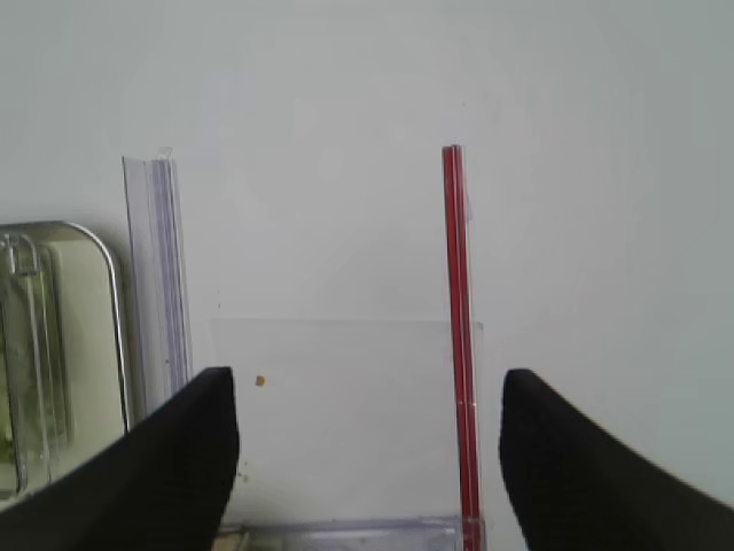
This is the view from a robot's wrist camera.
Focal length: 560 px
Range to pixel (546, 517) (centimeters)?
9.4 cm
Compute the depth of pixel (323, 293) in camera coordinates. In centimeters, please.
32.1 cm
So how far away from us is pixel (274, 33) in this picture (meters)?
0.312 m
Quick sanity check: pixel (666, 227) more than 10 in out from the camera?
yes
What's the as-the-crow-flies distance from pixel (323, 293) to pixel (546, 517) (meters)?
0.235 m
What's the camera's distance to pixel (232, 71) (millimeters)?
314 mm
